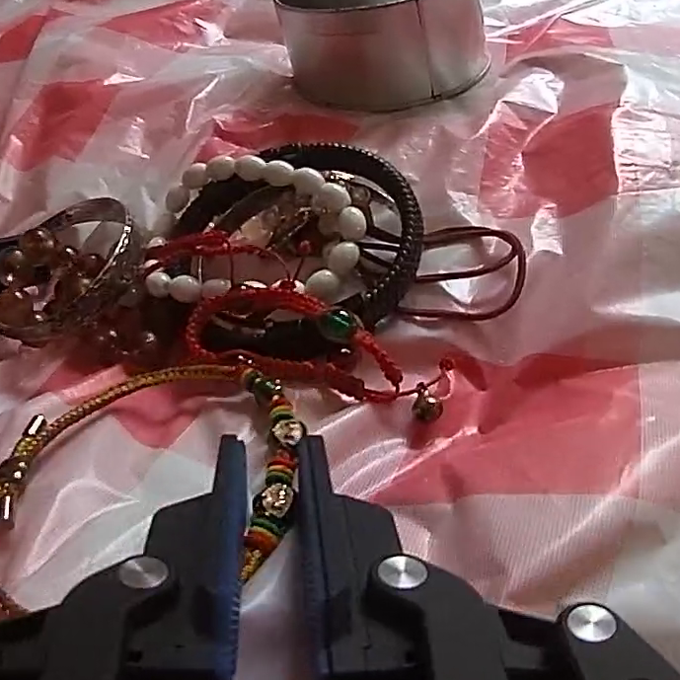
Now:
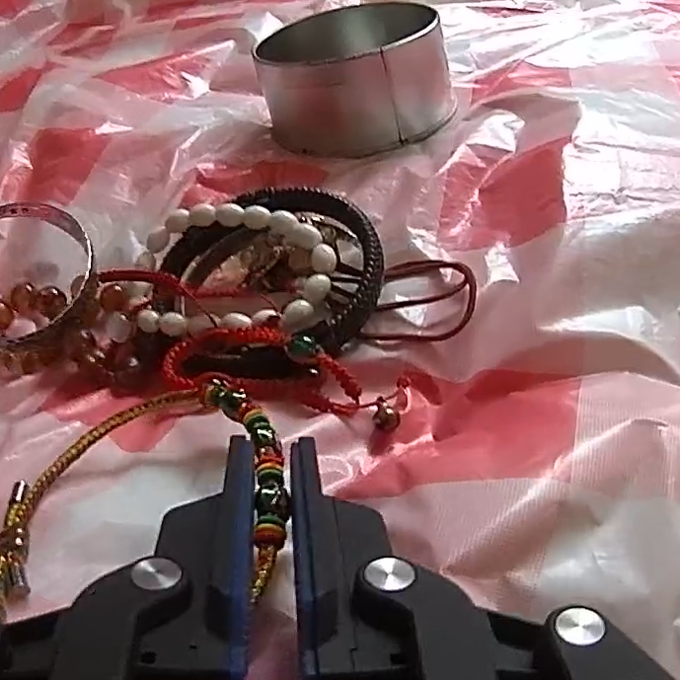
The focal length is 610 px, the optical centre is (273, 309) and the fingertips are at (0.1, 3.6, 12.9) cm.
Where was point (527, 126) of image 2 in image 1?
[568, 88]
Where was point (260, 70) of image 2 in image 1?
[282, 16]
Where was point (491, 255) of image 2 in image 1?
[537, 224]
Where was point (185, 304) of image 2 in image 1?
[201, 266]
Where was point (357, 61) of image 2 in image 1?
[390, 9]
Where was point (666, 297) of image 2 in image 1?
out of view
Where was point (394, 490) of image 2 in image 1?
[441, 492]
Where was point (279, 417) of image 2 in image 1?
[309, 407]
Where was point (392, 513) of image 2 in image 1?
[441, 520]
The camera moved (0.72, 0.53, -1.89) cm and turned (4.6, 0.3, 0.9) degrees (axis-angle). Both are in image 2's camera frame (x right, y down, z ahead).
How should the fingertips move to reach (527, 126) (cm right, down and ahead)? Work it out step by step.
In image 1: (568, 88)
Lens distortion: too large to triangulate
Depth ~ 23.9 cm
Right of the camera ~ 11.0 cm
Down from the camera ~ -7.9 cm
Offset = (right, down, depth) - fingertips = (11.0, -7.9, 23.9) - (0.1, 3.6, 12.9) = (10.9, -11.5, 11.0) cm
If I closed now, would that point be between the fingertips? no
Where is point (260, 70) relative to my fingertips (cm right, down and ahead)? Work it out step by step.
In image 1: (282, 16)
Lens distortion: too large to triangulate
Depth ~ 28.3 cm
Right of the camera ~ -0.7 cm
Down from the camera ~ -11.7 cm
Offset = (right, down, depth) - fingertips = (-0.7, -11.7, 28.3) - (0.1, 3.6, 12.9) = (-0.8, -15.3, 15.4) cm
If I closed now, would that point be between the fingertips? no
